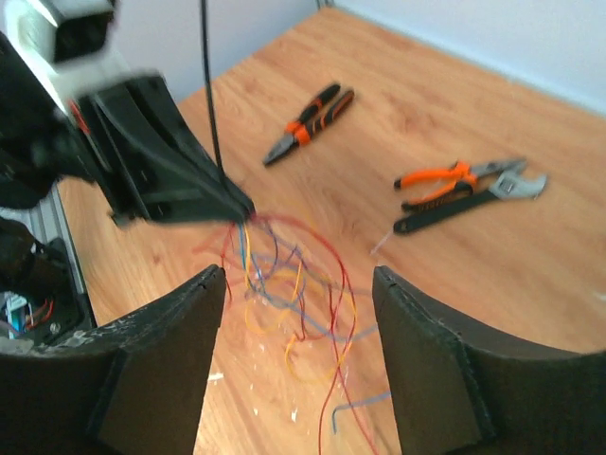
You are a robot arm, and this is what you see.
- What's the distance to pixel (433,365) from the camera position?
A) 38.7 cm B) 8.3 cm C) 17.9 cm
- B
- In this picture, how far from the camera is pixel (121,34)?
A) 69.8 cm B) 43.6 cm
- A
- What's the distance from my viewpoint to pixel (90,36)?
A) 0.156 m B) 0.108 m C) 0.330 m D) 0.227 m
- D
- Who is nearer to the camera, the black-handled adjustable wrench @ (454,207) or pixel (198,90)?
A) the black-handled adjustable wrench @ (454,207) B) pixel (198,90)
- A
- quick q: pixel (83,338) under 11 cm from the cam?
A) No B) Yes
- B
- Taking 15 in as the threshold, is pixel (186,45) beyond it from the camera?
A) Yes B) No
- A
